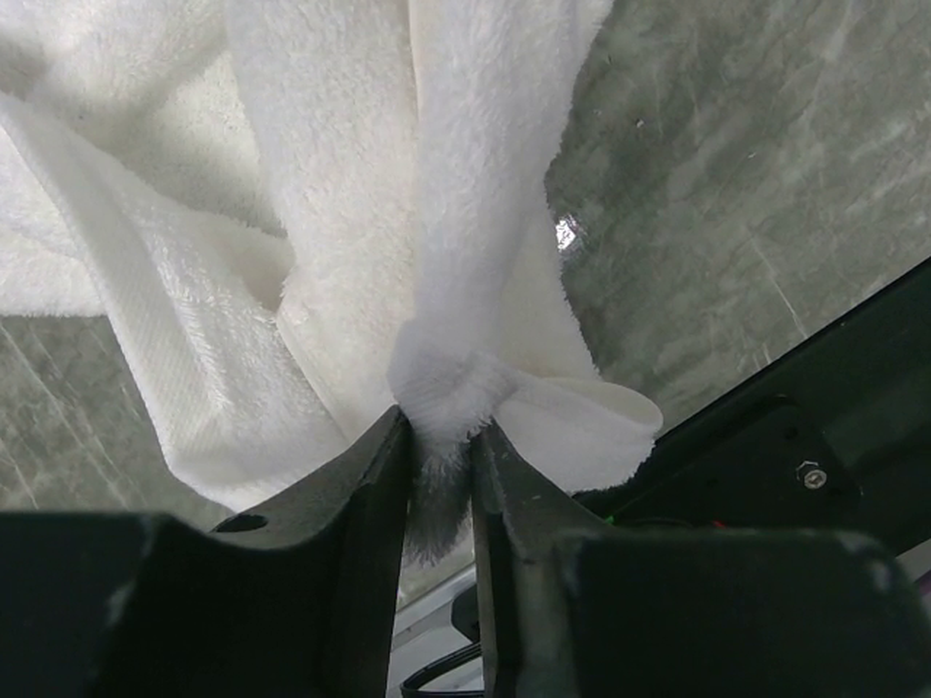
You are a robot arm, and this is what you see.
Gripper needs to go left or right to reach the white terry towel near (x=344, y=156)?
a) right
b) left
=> b)
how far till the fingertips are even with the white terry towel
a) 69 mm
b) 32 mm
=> a)
